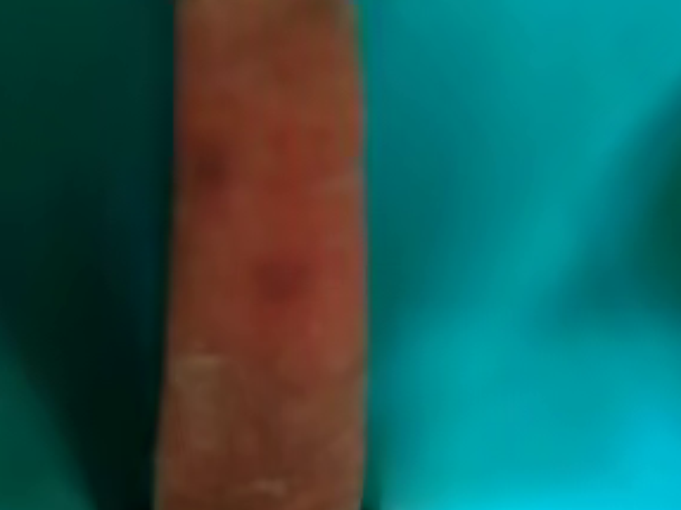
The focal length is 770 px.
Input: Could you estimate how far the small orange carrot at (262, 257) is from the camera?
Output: 6.8cm
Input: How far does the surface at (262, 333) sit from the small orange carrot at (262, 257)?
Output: 0.7cm
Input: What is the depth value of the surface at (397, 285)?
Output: 8.4cm
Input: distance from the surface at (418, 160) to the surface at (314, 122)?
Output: 1.6cm
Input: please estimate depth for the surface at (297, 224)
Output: 6.8cm
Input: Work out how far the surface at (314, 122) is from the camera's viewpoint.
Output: 6.6cm
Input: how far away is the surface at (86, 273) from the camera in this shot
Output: 7.8cm
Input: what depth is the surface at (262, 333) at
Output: 6.9cm
